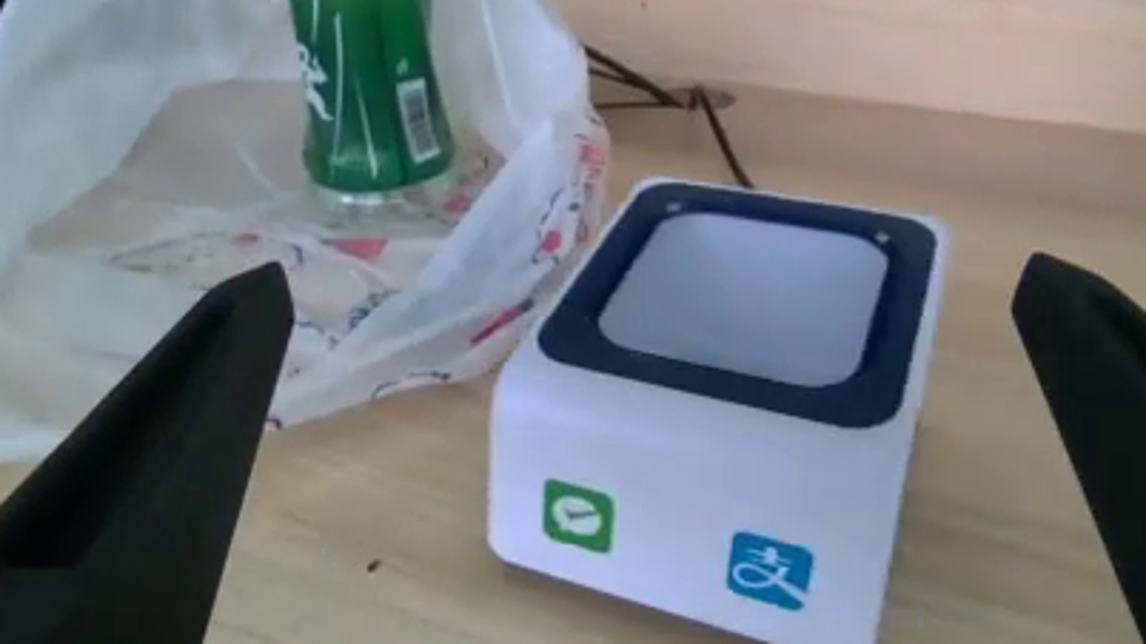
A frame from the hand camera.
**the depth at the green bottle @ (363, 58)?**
around 40.5 cm

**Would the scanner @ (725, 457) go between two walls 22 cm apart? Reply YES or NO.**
YES

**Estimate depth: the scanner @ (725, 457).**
around 20.9 cm

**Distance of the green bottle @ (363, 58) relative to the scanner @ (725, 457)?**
around 27.6 cm

